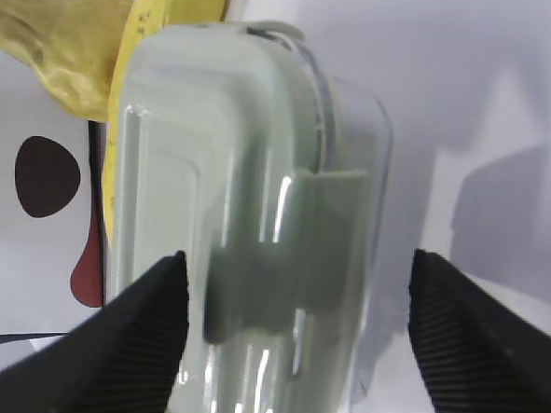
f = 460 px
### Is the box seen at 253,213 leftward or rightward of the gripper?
Left.

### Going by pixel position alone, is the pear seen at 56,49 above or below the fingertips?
Above.

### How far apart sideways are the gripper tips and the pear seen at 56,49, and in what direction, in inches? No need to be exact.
5 in left.

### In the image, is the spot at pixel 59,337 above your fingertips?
No.

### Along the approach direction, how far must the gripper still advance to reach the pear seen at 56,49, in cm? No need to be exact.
15 cm.

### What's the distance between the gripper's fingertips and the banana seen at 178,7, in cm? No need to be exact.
14 cm.

